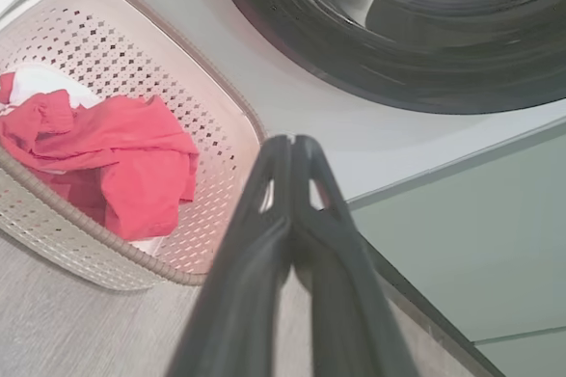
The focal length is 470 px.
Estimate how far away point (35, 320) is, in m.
0.447
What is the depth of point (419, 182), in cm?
67.0
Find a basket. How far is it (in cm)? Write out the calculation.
Pixel: (67, 22)
Endpoints: (21, 241), (176, 35)
Size in pixels = √((176 - 21)² + (241 - 35)²) = 258 px
True size ≈ 26.0 cm
Distance = focal length · true size / size in pixels = 470 · 26.0 / 258 = 47.4 cm
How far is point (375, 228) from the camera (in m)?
0.746
